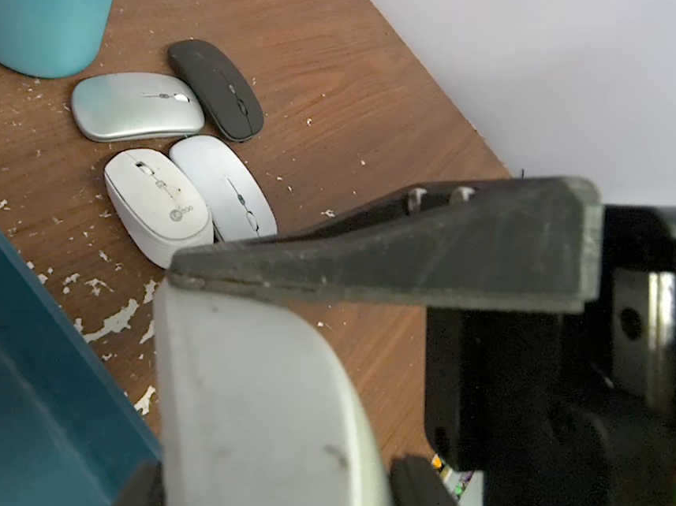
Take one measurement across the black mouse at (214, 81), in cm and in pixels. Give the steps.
Actual size: about 10.5 cm
Edge pixels: (185, 41), (254, 135)
Apparent size = sqrt((254 - 185)^2 + (135 - 41)^2) = 117 px
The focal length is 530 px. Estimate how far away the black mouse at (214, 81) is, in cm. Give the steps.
Distance from the camera = focal length * actual size / apparent size = 530 * 10.5 / 117 = 47.6 cm
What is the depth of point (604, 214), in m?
0.10
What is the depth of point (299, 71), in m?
0.59
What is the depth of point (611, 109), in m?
0.67
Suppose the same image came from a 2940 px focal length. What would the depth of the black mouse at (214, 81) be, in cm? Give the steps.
Distance from the camera = focal length * actual size / apparent size = 2940 * 10.5 / 117 = 263.8 cm
